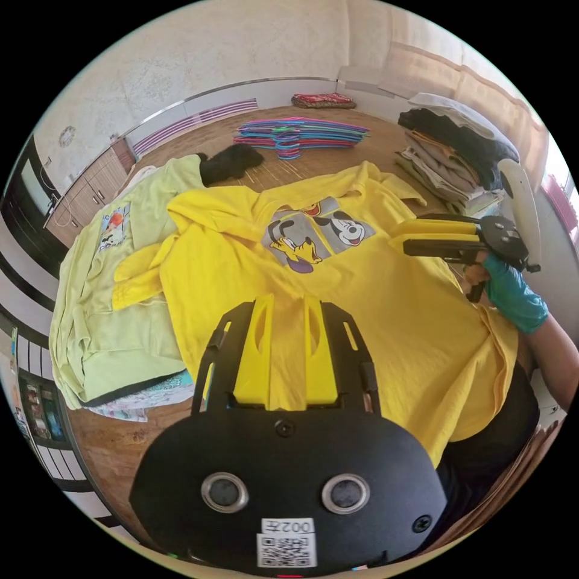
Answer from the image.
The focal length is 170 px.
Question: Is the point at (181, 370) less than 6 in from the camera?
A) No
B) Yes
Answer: A

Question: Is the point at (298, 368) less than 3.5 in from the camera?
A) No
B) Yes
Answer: A

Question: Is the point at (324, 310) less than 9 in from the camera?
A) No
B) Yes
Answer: B

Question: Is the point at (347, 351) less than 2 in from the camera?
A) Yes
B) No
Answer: B

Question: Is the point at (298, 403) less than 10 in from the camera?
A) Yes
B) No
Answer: A

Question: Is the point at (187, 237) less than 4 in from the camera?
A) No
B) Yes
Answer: A

